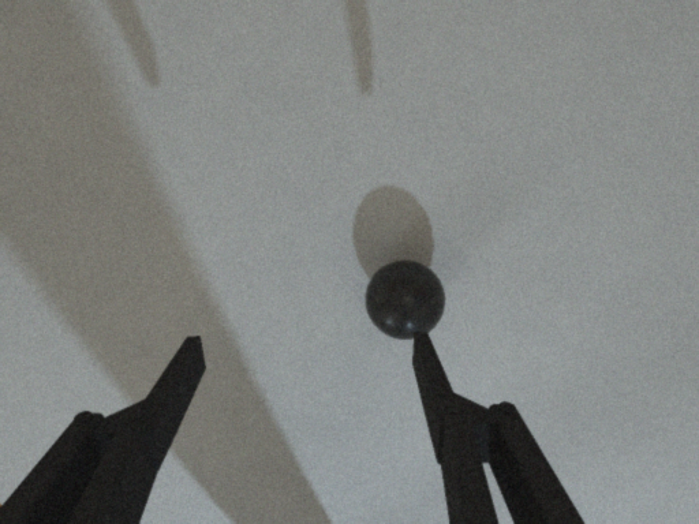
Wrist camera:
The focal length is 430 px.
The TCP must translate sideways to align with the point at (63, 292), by 15 centimetres to the left.
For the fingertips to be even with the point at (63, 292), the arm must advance 9 centimetres.
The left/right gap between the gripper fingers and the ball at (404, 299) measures 4 centimetres to the right.
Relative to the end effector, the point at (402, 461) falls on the right.
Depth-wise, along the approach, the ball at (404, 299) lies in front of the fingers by 4 centimetres.
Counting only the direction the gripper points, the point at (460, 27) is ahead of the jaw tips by 8 centimetres.
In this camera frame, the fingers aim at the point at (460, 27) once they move up.
